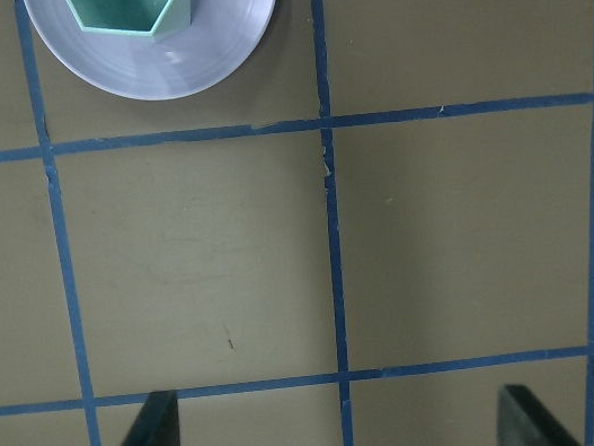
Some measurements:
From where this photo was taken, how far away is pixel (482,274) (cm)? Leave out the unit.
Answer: 48.8
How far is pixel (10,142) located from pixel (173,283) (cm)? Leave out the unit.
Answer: 18.5
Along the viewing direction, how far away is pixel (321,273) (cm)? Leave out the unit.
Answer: 48.2
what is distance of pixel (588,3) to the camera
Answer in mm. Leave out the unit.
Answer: 442
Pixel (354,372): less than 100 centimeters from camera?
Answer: yes
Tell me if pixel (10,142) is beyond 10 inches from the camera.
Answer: yes
